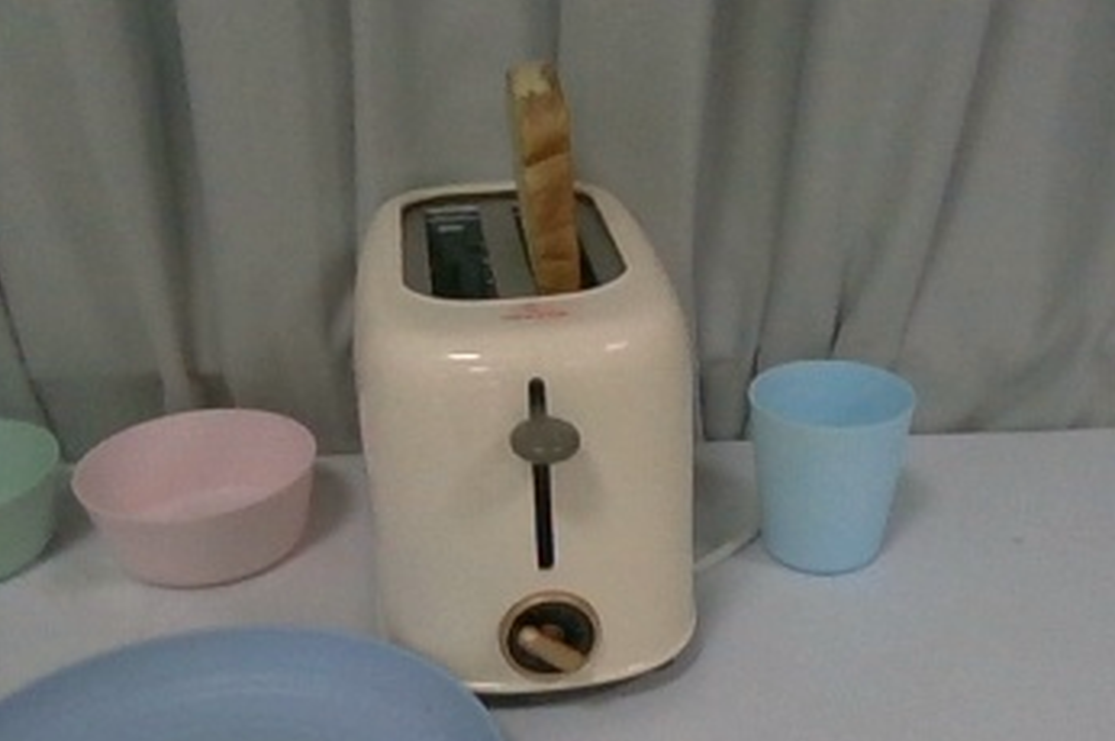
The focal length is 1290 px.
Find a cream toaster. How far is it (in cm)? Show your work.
Position in the image: (526, 417)
Endpoints: (366, 446), (694, 427)
Size in pixels = √((694 − 366)² + (446 − 427)²) = 329 px
Real size ≈ 12.7 cm
Distance from the camera = focal length × real size / size in pixels = 1290 × 12.7 / 329 = 49.8 cm
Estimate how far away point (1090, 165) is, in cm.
64.8
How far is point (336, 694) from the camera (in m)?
0.525
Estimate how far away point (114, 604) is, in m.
0.612
